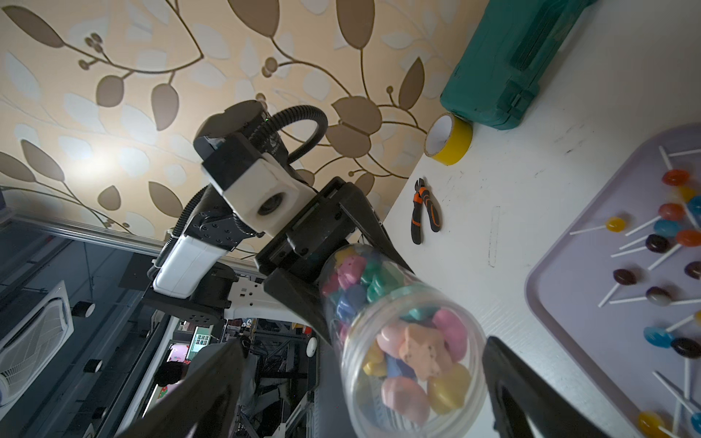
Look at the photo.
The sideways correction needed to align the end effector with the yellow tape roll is 17 centimetres right.
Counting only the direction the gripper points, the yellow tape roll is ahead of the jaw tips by 41 centimetres.
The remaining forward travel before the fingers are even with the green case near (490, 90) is 36 centimetres.
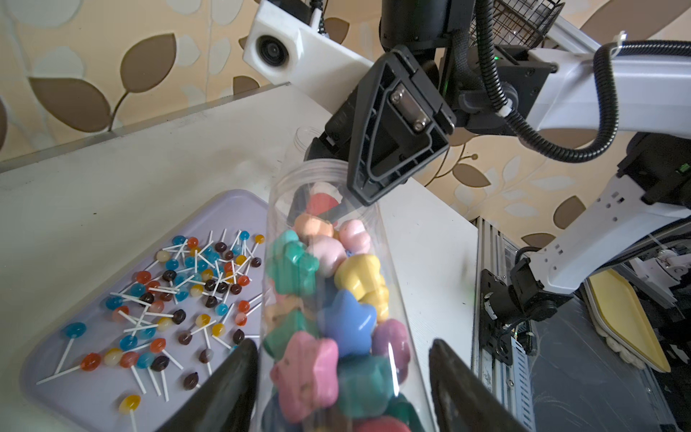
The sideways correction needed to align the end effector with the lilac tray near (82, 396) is 25 centimetres left.
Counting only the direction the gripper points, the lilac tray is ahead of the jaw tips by 7 centimetres.
